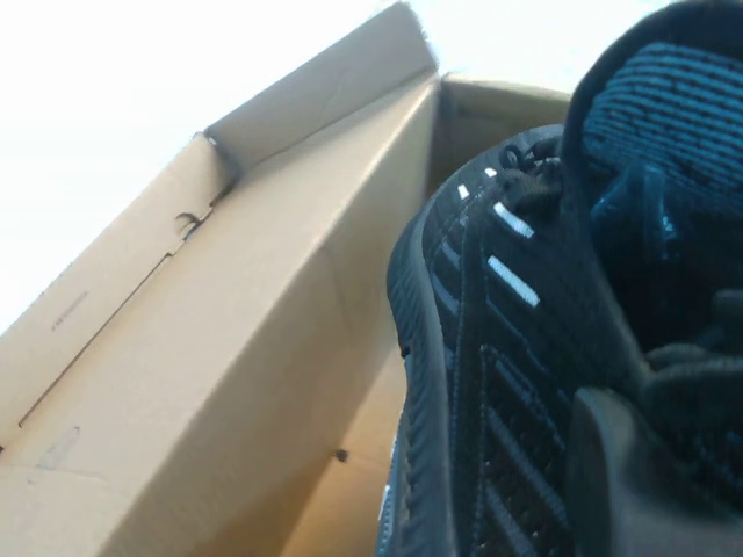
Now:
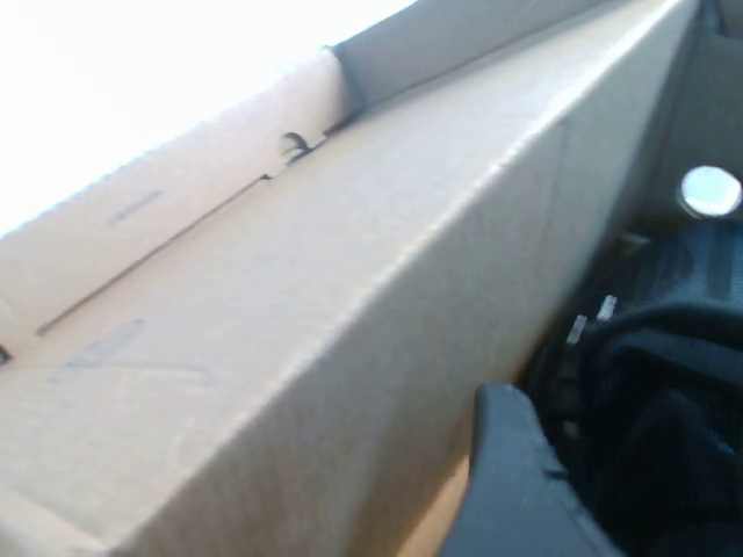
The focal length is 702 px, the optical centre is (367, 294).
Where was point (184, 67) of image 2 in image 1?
[82, 192]
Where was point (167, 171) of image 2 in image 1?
[88, 275]
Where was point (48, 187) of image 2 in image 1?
out of view
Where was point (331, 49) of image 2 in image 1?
[202, 134]
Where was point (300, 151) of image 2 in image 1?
[193, 224]
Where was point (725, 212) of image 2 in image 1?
hidden
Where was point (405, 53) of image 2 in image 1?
[258, 132]
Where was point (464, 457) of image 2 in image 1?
[332, 458]
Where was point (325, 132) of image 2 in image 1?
[211, 204]
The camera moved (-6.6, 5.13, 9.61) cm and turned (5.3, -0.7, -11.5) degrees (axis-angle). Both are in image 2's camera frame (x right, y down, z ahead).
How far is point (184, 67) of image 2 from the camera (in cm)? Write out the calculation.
In image 1: (82, 192)
Lens distortion: small
Corrected for the turn = (82, 192) rotated by (-5.3, 0.7, 11.5) degrees = (115, 205)
Shift in y = 205 - 67 = 138 px
Pixels from centre = 205 - 294 = -89 px
Depth = (focal length · move down - pixels from centre · move ahead) / shift = (702 · 5.13 - (-89) · 9.61) / 138 = (3601.26 - (-855.29)) / 138 = 4456.55 / 138 = 32.3 cm
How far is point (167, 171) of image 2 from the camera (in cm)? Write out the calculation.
In image 1: (88, 275)
Lens distortion: small
Corrected for the turn = (88, 275) rotated by (-5.3, 0.7, 11.5) degrees = (101, 285)
Shift in y = 285 - 171 = 114 px
Pixels from centre = 285 - 294 = -9 px
Depth = (focal length · move down - pixels from centre · move ahead) / shift = (702 · 5.13 - (-9) · 9.61) / 114 = (3601.26 - (-86.49)) / 114 = 3687.75 / 114 = 32.3 cm
